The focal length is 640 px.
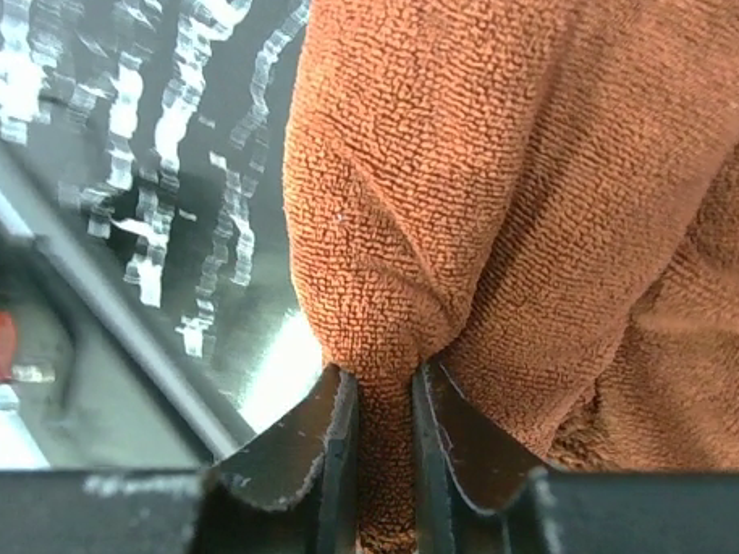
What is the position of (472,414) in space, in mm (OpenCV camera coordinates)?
(16, 22, 100)

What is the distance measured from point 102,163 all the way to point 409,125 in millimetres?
229

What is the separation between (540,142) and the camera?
0.371ft

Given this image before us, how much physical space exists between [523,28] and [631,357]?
7.9 centimetres

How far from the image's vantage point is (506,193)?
11.1 centimetres

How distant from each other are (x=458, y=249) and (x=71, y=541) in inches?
3.46

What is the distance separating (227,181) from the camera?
0.784 ft

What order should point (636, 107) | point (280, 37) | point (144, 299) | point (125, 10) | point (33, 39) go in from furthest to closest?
point (33, 39) → point (144, 299) → point (125, 10) → point (280, 37) → point (636, 107)

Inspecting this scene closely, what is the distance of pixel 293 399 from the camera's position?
0.235 meters

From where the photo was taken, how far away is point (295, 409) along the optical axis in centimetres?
10.4

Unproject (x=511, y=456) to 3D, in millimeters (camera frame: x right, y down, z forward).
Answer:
(19, 24, 83)

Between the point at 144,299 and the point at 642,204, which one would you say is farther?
the point at 144,299

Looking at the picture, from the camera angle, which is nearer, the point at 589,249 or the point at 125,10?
the point at 589,249

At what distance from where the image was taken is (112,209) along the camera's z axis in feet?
0.971

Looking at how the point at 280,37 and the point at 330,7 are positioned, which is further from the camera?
the point at 280,37

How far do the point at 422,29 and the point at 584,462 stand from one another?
0.354 ft

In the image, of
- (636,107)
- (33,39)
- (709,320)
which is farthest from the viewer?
(33,39)

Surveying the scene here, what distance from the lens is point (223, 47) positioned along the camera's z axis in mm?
228

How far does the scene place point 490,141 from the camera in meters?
0.106

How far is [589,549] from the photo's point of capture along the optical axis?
0.031 meters

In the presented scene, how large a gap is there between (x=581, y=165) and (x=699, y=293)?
4.2cm

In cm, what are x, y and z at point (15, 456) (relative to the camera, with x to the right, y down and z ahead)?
(-23.1, 11.7, 41.8)

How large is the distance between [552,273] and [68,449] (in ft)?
1.087
